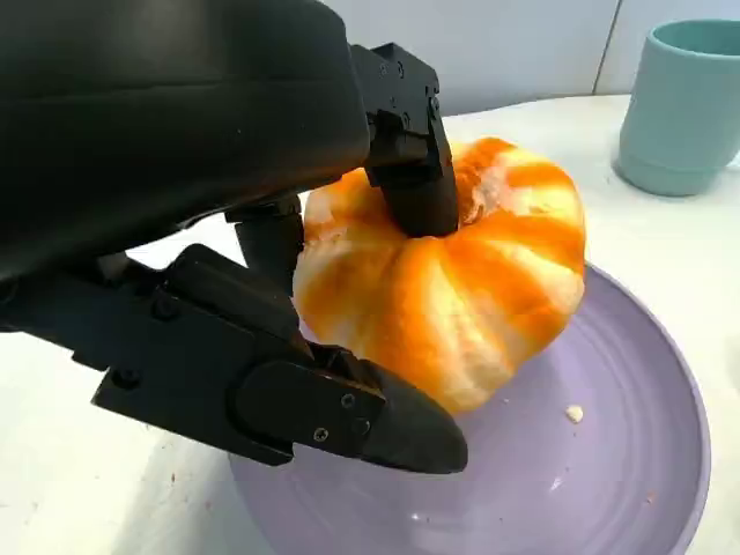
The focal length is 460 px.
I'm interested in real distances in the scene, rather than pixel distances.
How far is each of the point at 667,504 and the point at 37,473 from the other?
266 mm

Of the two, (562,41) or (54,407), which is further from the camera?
(562,41)

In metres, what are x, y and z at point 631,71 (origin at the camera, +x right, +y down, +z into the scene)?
(0.241, -0.197, 0.424)

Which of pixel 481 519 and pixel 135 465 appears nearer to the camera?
pixel 481 519

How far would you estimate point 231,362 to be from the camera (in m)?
0.086

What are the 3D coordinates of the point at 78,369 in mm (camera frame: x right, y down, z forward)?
(-165, 50, 249)

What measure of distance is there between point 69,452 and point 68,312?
7.41 inches

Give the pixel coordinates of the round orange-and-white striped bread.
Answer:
(464, 290)

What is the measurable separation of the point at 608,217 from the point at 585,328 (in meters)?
0.117

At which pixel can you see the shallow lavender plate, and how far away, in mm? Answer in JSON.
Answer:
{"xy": [646, 461], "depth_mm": 183}

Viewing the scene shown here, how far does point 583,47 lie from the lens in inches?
16.09

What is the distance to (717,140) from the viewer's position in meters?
0.283

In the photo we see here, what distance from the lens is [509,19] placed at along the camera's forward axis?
390 mm

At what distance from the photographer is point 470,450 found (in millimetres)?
199

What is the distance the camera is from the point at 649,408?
19.7 cm

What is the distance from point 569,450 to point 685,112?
22.4 centimetres

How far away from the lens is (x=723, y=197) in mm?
320

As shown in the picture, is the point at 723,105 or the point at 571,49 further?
the point at 571,49

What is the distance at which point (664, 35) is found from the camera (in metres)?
0.295
